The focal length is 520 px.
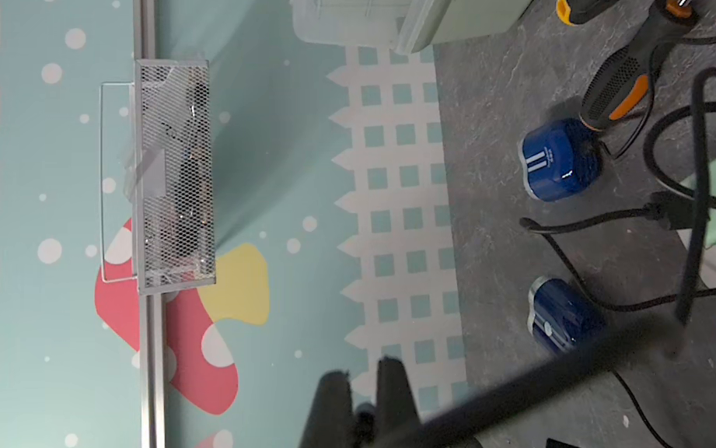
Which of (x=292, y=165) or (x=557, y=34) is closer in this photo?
(x=557, y=34)

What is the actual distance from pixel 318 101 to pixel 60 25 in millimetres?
390

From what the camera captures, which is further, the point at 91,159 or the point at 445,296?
the point at 445,296

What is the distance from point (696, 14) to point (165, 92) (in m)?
0.535

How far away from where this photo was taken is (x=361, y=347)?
2.658ft

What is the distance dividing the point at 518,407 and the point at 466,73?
0.592 m

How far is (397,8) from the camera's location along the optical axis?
42.7cm

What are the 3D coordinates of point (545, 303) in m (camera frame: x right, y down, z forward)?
(0.151, 0.056, 0.441)

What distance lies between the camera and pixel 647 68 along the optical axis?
0.992 feet

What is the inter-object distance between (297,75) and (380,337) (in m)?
0.387

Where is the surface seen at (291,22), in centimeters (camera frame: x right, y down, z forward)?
(-10.5, -29.4, 77.4)

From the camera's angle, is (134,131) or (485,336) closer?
(134,131)

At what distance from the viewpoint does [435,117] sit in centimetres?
81.3

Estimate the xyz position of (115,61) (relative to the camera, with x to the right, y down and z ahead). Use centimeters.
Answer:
(-35.7, -22.4, 73.5)

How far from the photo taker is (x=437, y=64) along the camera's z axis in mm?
720

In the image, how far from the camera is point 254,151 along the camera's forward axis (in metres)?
0.772

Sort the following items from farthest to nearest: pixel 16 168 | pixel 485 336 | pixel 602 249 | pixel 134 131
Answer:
pixel 16 168, pixel 485 336, pixel 134 131, pixel 602 249

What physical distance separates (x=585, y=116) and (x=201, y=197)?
43.7cm

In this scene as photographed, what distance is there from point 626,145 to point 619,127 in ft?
0.047

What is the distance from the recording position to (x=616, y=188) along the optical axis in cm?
37.7

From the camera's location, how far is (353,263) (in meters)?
0.803

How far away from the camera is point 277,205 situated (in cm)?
78.1

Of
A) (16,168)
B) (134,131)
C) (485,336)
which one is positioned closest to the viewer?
(134,131)
